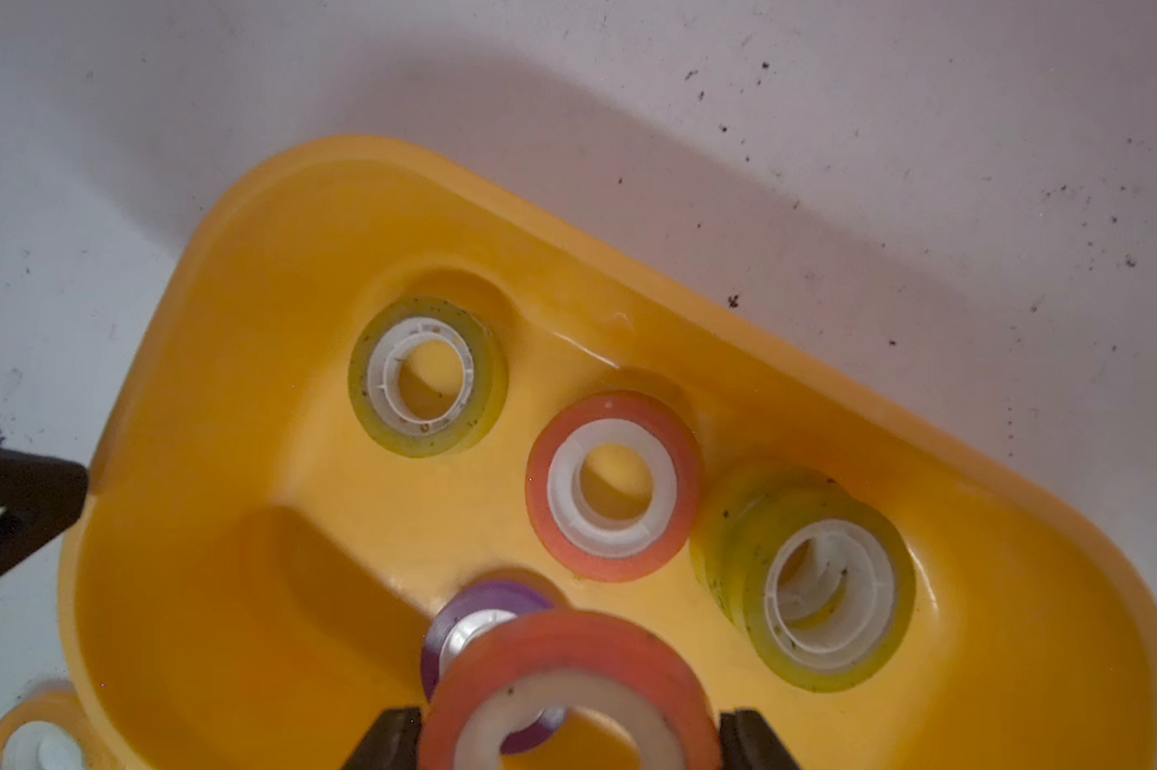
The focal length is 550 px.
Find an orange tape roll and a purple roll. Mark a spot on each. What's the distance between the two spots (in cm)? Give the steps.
Orange tape roll: at (569, 636), depth ≈ 8.7 cm
Purple roll: at (477, 611), depth ≈ 18.6 cm
Difference in the image plane ≈ 4.3 cm
Depth difference = 18.6 - 8.7 = 9.9 cm
Distance = √(difference in the image plane² + depth difference²) = √(4.3² + 9.9²) = 10.8 cm
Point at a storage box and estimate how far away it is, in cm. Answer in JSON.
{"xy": [1015, 706], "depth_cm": 14.3}
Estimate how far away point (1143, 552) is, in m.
0.169
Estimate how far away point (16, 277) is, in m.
0.214
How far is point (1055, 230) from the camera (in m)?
0.170
